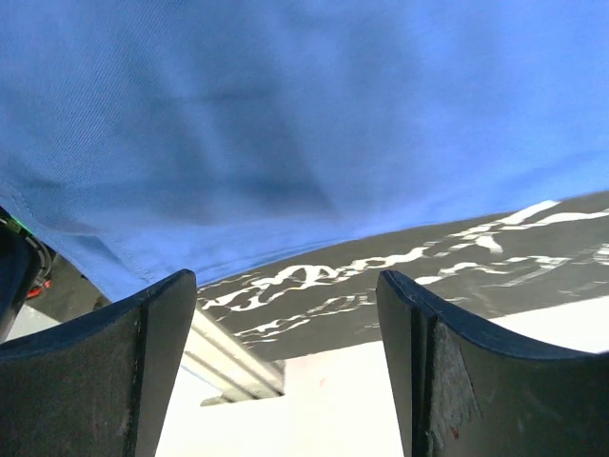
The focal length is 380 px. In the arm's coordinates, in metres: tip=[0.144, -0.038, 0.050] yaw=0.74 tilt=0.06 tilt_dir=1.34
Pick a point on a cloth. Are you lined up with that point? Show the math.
Cloth: at (216, 138)
Going straight down, the gripper lands at: (283, 239)
Error right in the image ≈ -0.021 m
Error up in the image ≈ 0.049 m
Image right, in the arm's axes = (cos(yaw), sin(yaw)) = (cos(0.74), sin(0.74)) = (0.738, 0.674)
Image up, in the arm's axes = (-sin(yaw), cos(yaw)) = (-0.674, 0.738)
Move = error right × image right + error up × image up = -0.021 × (0.738, 0.674) + 0.049 × (-0.674, 0.738) = (-0.049, 0.022) m
Target = tip + move = (0.144, -0.038) + (-0.049, 0.022) = (0.095, -0.016) m
Length of the move = √((-0.049)² + 0.022²) = 0.054 m
Lined up (within 0.02 m)? 0.054 ≥ 0.02, so no
